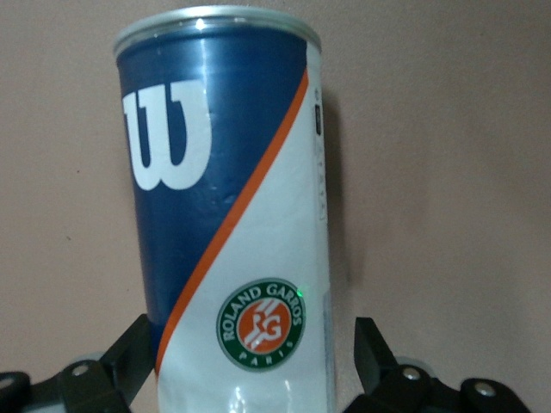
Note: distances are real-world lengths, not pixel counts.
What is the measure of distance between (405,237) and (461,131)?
0.06 m

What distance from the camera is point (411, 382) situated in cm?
10.1

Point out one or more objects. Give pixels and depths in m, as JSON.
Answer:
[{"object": "can", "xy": [232, 232], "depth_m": 0.101}]

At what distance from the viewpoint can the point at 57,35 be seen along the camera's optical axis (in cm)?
16.9

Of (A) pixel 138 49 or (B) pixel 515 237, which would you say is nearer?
(A) pixel 138 49

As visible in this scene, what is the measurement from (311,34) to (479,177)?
109 millimetres

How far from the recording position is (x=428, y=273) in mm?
170

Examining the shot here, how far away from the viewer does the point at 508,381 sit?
17.4cm

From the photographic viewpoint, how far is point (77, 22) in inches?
6.58

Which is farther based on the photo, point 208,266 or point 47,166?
point 47,166

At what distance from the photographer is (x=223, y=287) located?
0.339ft

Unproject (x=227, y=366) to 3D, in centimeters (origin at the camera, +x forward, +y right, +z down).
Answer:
(10.7, -1.6, 5.1)

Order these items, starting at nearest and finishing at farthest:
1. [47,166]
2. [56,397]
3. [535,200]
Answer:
[56,397], [535,200], [47,166]

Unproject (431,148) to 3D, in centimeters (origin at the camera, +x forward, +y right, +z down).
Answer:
(16.1, 7.4, -3.0)

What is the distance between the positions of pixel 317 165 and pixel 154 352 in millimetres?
89

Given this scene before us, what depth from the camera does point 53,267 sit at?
0.19 m

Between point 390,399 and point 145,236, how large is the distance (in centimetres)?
8.9

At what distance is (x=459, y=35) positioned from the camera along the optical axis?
0.500 ft
